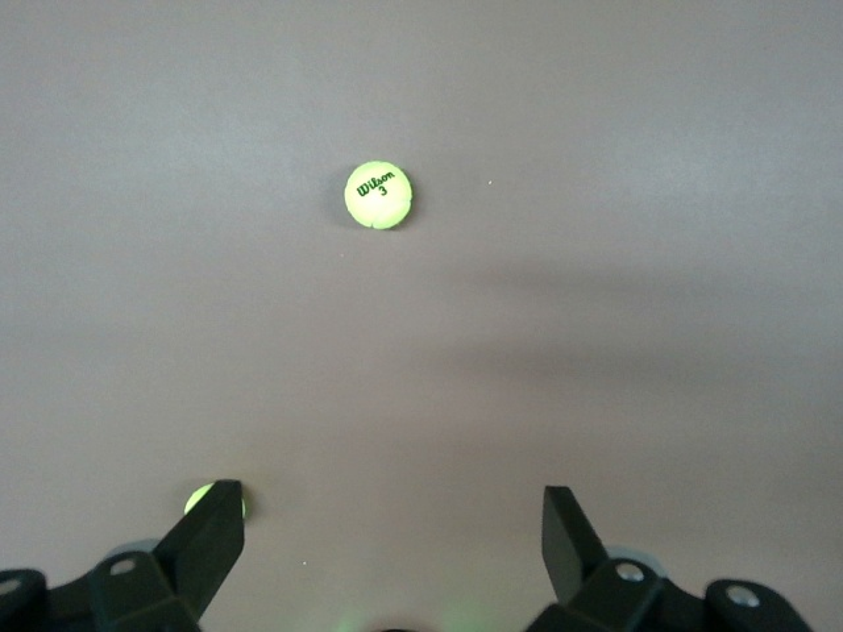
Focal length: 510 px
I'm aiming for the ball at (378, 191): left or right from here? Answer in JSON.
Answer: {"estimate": "left"}
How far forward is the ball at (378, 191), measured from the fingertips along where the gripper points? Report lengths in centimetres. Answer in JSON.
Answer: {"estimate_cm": 35.3}
